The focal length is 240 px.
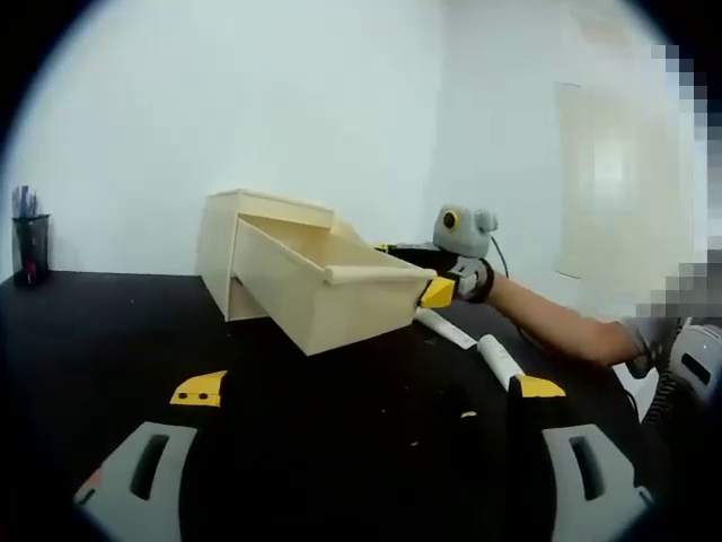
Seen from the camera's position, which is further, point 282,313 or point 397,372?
point 397,372

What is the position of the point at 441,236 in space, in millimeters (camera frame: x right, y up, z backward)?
(106, 49, -321)

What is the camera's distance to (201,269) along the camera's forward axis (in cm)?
35.5

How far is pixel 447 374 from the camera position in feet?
0.745

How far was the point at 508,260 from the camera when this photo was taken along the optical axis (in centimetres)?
67.4

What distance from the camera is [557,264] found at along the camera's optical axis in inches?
21.92

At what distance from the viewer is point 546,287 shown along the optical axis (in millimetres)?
583

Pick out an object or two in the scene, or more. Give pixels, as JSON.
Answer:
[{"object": "cream drawer cabinet", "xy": [265, 232]}, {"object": "black pen cup", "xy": [31, 250]}]

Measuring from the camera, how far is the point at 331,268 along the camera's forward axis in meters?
0.126

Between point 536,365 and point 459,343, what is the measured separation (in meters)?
0.129

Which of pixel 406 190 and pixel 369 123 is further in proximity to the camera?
pixel 406 190

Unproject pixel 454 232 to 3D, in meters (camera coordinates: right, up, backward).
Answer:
(0.118, 0.053, -0.301)

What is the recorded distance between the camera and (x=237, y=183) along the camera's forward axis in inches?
14.94

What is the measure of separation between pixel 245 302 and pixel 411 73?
2.936ft

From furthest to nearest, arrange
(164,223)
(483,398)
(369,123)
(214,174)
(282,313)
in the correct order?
(369,123) → (214,174) → (164,223) → (483,398) → (282,313)

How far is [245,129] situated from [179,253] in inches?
10.19

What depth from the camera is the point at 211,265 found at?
29.4 cm

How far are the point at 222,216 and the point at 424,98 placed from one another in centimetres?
85.6
